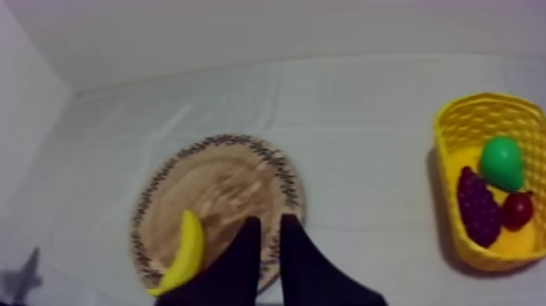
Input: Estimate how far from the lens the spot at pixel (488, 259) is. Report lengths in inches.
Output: 9.9 inches from the camera.
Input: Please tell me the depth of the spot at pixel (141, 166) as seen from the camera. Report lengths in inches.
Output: The depth is 23.3 inches.
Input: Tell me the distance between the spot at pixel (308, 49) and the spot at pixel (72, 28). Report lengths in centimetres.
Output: It's about 63.6 centimetres.
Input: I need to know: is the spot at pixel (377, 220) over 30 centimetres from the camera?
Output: Yes.
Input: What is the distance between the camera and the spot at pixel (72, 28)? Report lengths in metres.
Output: Maybe 0.670 metres.
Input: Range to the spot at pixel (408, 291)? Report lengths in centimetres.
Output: 33.8 centimetres or so.
